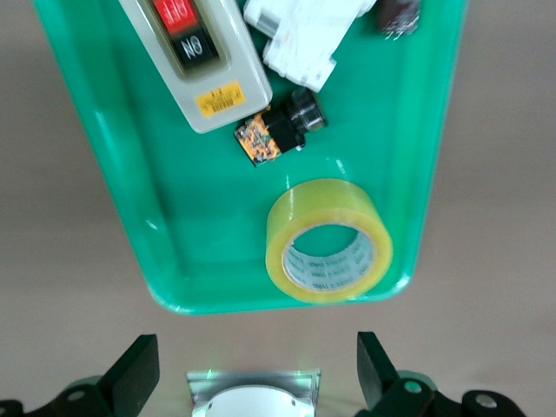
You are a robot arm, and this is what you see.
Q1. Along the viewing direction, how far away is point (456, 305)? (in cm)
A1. 40.9

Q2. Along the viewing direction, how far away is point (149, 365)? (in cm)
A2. 14.1

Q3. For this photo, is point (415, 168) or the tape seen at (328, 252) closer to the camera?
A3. point (415, 168)

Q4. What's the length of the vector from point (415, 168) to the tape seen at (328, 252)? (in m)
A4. 0.124

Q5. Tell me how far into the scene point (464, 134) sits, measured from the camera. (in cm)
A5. 28.6

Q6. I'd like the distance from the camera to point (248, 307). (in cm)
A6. 35.6

